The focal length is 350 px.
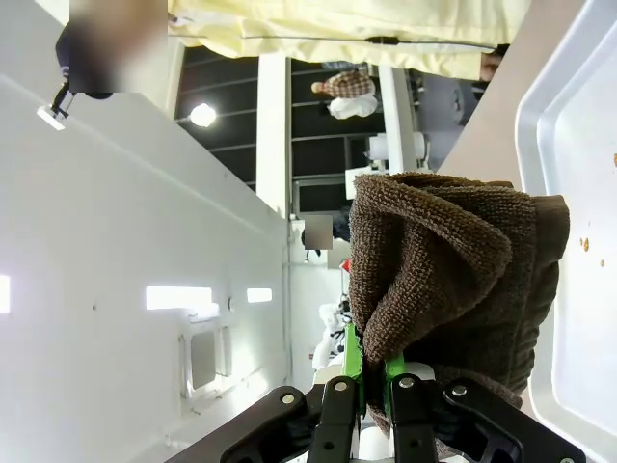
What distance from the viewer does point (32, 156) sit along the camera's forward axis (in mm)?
1378

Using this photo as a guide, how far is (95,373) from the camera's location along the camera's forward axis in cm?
173.6

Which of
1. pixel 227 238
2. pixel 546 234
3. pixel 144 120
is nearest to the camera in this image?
pixel 546 234

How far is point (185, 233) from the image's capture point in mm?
3004

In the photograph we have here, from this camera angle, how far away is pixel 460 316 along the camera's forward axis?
12.1 cm

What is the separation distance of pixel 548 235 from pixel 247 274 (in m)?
4.391

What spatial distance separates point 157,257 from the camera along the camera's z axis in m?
2.546

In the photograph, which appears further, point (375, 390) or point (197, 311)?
point (197, 311)

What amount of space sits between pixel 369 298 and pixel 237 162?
6.221m

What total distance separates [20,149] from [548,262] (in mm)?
1960

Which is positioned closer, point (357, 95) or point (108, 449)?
point (108, 449)

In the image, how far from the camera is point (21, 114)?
126.9 centimetres

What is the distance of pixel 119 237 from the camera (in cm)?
211.3

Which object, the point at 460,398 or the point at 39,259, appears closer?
the point at 460,398

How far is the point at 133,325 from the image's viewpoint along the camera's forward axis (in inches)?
85.66

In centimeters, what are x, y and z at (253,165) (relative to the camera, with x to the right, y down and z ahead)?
(-88.0, -134.3, 602.3)

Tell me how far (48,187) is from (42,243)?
30.0cm

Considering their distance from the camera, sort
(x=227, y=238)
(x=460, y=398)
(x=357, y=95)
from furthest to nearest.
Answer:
1. (x=357, y=95)
2. (x=227, y=238)
3. (x=460, y=398)

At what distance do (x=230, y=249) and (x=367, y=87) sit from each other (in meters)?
3.312

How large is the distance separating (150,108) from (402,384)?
9.594 feet

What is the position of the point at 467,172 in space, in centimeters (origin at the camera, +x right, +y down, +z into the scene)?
(32.6, -13.9, 64.2)

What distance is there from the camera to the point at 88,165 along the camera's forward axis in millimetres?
1824

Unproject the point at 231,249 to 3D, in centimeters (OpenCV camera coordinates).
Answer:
(-82.2, 8.2, 399.1)
